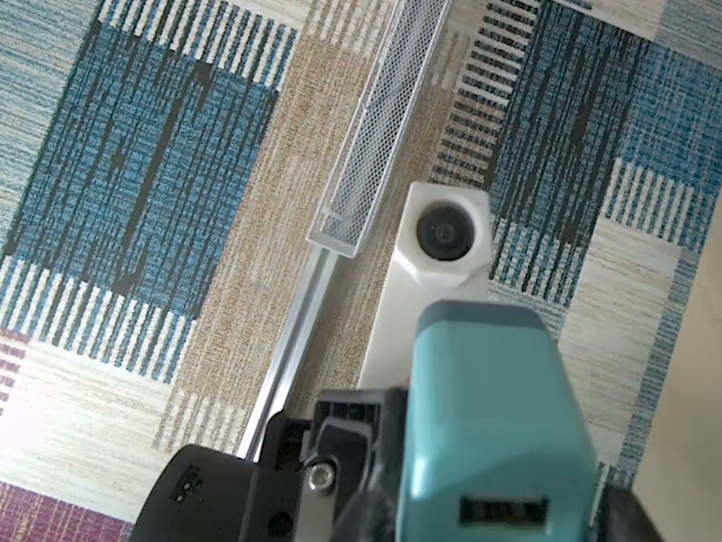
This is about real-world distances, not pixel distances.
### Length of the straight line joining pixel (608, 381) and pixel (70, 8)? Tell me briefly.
~28.6 inches

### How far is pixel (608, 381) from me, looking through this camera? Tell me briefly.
Pixel (608, 381) sits about 27.4 inches away.

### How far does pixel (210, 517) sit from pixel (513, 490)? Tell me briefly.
It comes to 8.0 inches.

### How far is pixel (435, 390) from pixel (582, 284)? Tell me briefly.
Approximately 25.6 inches.

